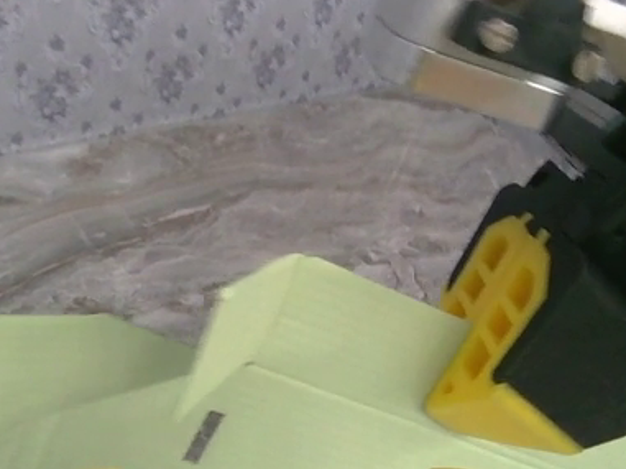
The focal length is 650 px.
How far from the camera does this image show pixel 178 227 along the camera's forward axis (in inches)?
19.77

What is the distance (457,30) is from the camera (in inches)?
5.19

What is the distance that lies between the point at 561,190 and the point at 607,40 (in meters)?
0.047

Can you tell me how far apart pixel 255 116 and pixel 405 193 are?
0.558 feet

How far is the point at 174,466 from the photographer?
0.607ft

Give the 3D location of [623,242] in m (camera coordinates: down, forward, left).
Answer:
(0.002, 0.151, -0.070)

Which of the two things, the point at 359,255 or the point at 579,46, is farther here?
the point at 359,255

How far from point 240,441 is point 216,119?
487 millimetres

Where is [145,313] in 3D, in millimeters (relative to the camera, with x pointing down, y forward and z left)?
(54, 429, 114)

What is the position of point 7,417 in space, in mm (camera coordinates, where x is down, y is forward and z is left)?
(47, 158, 79)

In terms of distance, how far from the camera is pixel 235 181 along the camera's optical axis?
0.569 metres

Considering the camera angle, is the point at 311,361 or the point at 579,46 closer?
the point at 579,46

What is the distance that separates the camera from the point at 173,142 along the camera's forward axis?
58.6 cm

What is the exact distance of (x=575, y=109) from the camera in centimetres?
17.9

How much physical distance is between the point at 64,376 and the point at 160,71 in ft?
1.532

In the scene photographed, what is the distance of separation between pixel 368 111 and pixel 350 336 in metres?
0.589

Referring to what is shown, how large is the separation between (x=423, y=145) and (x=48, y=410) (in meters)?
0.600

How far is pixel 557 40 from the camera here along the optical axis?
0.127 metres

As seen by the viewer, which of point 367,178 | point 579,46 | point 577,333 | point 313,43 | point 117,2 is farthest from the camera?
point 313,43

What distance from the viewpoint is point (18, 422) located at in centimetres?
16.0

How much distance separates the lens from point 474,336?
0.593ft

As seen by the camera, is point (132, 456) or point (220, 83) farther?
point (220, 83)

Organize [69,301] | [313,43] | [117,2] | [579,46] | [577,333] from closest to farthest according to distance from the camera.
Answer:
[579,46] < [577,333] < [69,301] < [117,2] < [313,43]
